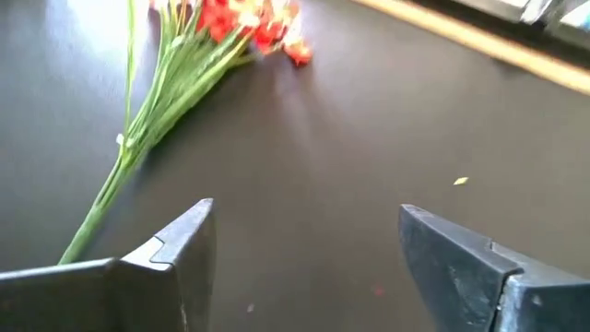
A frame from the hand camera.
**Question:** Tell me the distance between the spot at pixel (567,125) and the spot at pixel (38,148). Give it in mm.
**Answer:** 366 mm

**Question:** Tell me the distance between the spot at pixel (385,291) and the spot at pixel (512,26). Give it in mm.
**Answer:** 235 mm

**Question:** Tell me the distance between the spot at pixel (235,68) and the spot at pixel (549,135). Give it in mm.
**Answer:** 233 mm

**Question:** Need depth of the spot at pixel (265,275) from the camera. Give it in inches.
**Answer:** 6.5 in

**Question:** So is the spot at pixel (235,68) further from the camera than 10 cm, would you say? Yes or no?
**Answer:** Yes

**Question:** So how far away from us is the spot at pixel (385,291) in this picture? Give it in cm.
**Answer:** 16.4 cm

